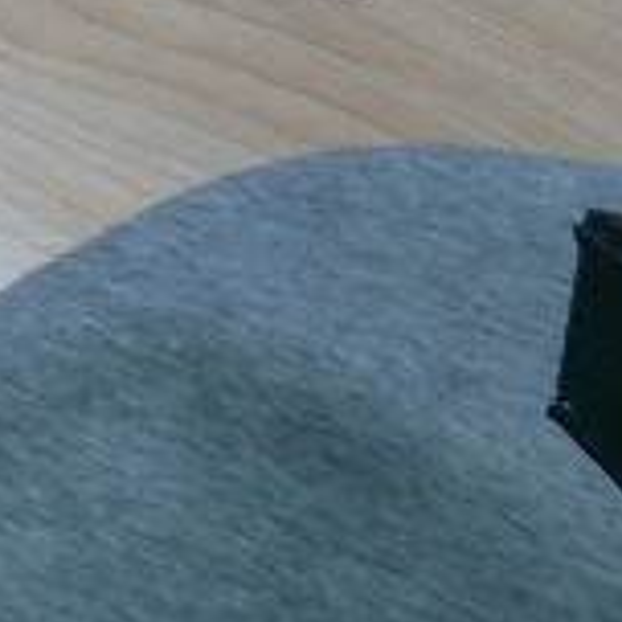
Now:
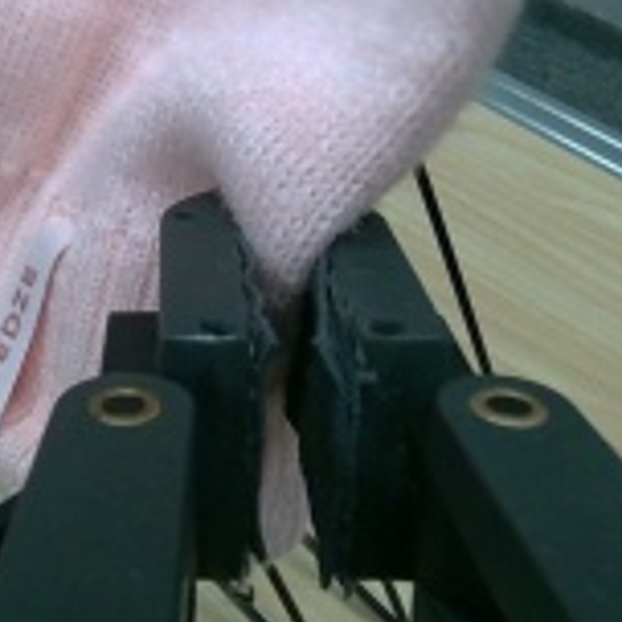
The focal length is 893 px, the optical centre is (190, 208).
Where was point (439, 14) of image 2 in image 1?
out of view
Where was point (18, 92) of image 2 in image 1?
out of view
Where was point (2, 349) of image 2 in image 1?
out of view
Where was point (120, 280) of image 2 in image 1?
out of view
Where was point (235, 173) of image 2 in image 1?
out of view
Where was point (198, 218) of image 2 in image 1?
moved
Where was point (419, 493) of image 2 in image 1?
on the gripper
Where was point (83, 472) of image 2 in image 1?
on the gripper
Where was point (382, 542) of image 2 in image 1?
on the gripper
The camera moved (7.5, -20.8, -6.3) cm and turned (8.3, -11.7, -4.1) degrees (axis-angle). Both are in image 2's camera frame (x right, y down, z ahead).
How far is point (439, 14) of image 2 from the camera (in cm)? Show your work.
Same point in image 1: out of view, so can't triangulate
Estimated depth ≈ 9.2 cm
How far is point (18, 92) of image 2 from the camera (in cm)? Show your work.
Same point in image 1: out of view, so can't triangulate
Estimated depth ≈ 14.5 cm
